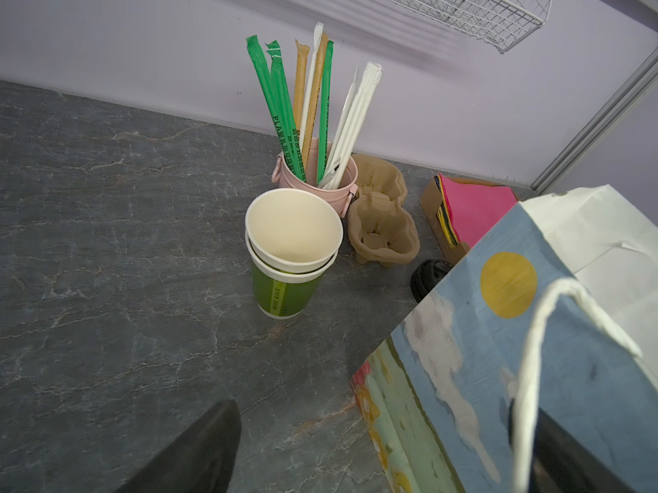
Prompt: Would the fingertips end up short of the pink bucket near (x=338, y=197) if the gripper moved forward exactly 10 centimeters?
Response: yes

Prompt: In the photo, does the pink bucket near (x=338, y=197) need to be moved right or left to come in line with the stationary gripper?
Response: right

Prompt: Given the location of the pink bucket near (x=338, y=197), what camera-frame translation (left/right, up/down, forward/back) would bring the green paper-wrapped straw near (x=329, y=49) to it? Report lengths in cm. Positive means right and up and forward.
Response: 1, -16, 1

